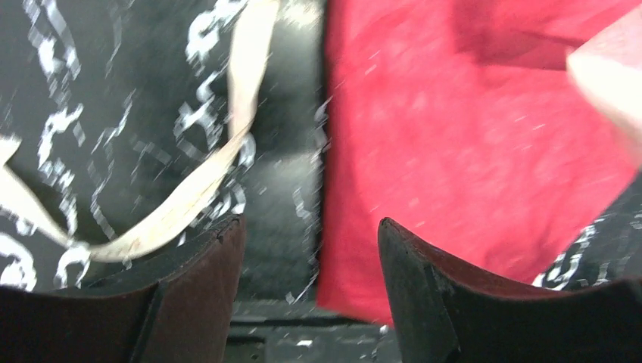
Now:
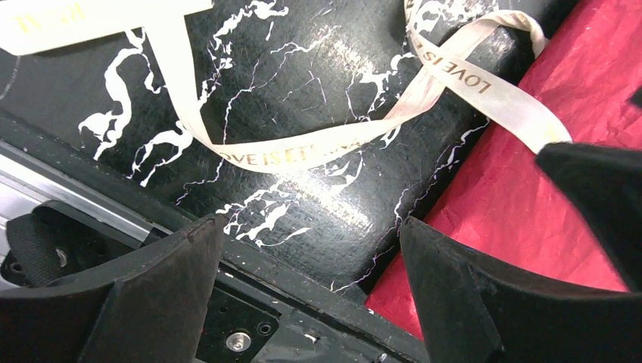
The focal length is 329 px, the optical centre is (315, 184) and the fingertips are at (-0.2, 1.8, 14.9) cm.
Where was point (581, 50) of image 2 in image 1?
out of view
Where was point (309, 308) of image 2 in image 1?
[289, 320]
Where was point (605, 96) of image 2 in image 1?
[426, 8]
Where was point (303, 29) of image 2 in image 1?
[106, 116]
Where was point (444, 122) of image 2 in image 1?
[291, 113]
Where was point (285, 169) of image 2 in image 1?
[170, 235]
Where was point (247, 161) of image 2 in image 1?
[135, 247]
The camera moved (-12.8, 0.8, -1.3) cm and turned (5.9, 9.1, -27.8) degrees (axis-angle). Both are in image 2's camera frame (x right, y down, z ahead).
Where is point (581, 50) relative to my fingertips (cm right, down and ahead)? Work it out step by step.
Match in image 1: out of view, so can't triangulate
Depth by eye ≈ 21.3 cm
Right of the camera ≈ 17.5 cm
Down from the camera ≈ -8.9 cm
From the fingertips = (right, down, depth) - fingertips = (17.5, -8.9, 21.3) - (-0.2, 1.8, 14.9) = (17.7, -10.7, 6.4) cm
Between the fingers? no
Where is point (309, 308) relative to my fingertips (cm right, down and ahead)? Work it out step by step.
Match in image 1: (289, 320)
Lens distortion: small
Without the rotation = (289, 320) rotated by (-5.9, -9.1, 27.8) degrees = (159, 323)
Parallax in x = 159 - 309 = -150 px
Pixels from centre = 159 - 315 = -156 px
Depth = (focal length · move right - pixels from centre · move ahead) / parallax = (329 · (-12.8) - (-156) · (-1.3)) / (-150) = (-4211.2 - 202.8) / (-150) = -4414 / (-150) = 29.4 cm
Right of the camera = (x - centre x) · depth / focal length = (309 - 315) · 29.4 / 329 = -0.5 cm
Down from the camera = (y - centre y) · depth / focal length = (308 - 184) · 29.4 / 329 = 11.1 cm
From the fingertips = (right, down, depth) - fingertips = (-0.5, 11.1, 29.4) - (-0.2, 1.8, 14.9) = (-0.3, 9.3, 14.5) cm
Between the fingers? no
